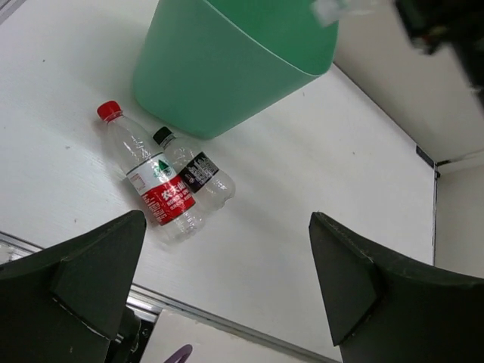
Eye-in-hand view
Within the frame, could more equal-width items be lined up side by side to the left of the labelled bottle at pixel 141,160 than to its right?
no
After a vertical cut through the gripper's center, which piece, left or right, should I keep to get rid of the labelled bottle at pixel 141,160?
right
